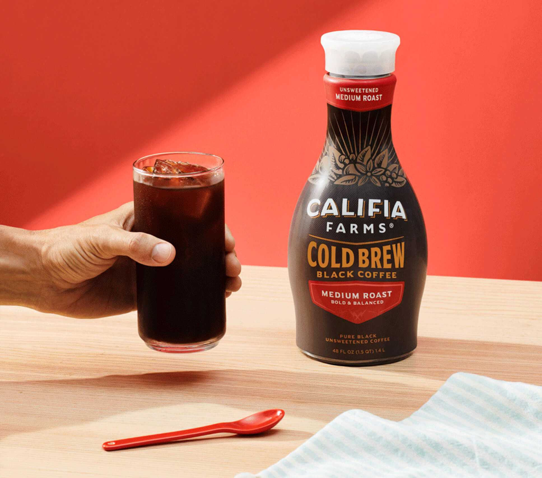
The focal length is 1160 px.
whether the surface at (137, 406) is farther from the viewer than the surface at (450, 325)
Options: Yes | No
No
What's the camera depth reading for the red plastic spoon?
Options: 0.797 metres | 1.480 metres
0.797 metres
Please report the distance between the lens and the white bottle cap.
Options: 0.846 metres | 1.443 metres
0.846 metres
